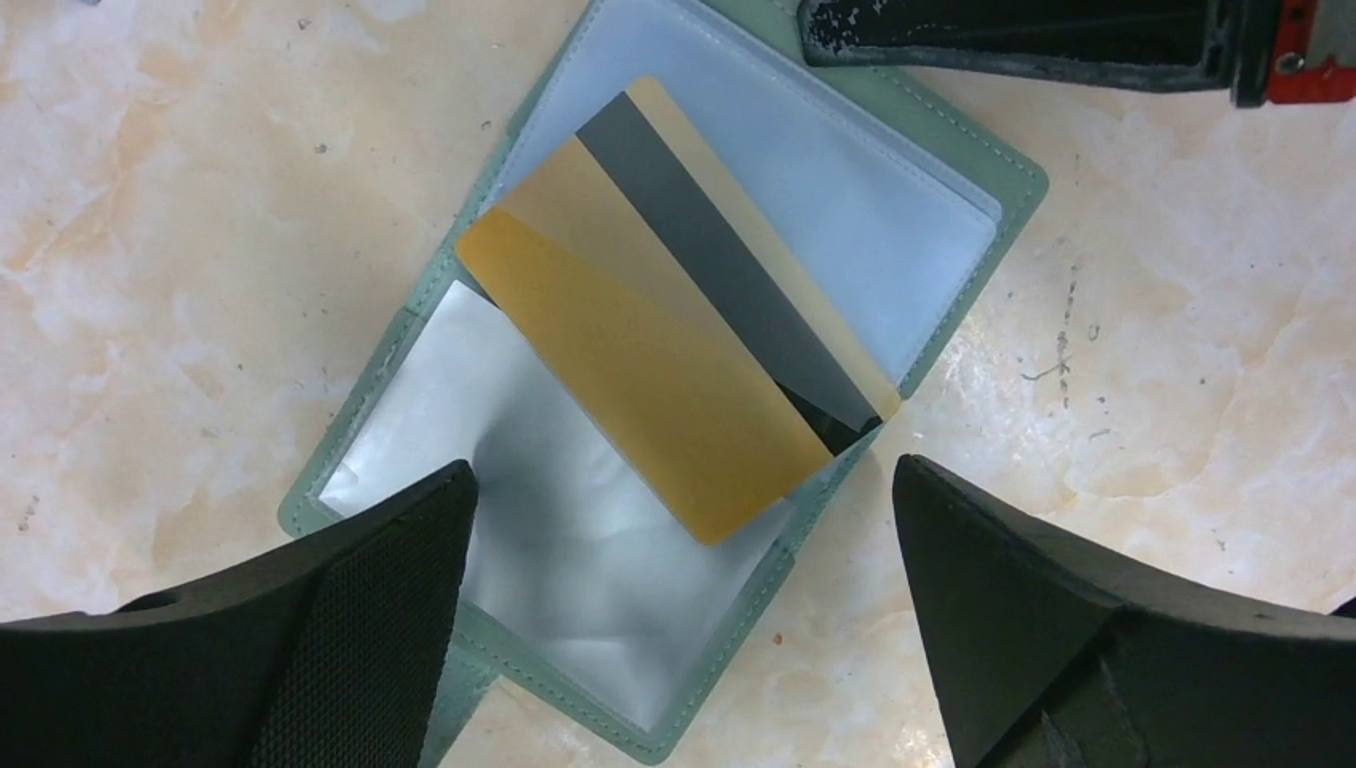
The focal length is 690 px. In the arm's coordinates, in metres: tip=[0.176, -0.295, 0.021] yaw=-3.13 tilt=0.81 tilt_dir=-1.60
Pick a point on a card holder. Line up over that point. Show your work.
Card holder: at (896, 196)
Going straight down, the gripper lands at: (689, 473)
Gap right in the image ≈ 0.046 m
Gap up in the image ≈ 0.059 m
Image right, in the arm's axes = (cos(yaw), sin(yaw)) = (cos(-3.13), sin(-3.13)) = (-1.000, -0.012)
Image up, in the arm's axes = (-sin(yaw), cos(yaw)) = (0.012, -1.000)
Move = gap right × image right + gap up × image up = 0.046 × (-1.000, -0.012) + 0.059 × (0.012, -1.000) = (-0.045, -0.060) m
Goal = tip + move = (0.176, -0.295) + (-0.045, -0.060) = (0.131, -0.355) m
Length of the move = √((-0.045)² + (-0.060)²) = 0.075 m
Lined up before moving (within 0.02 m)? 0.075 ≥ 0.02, so no
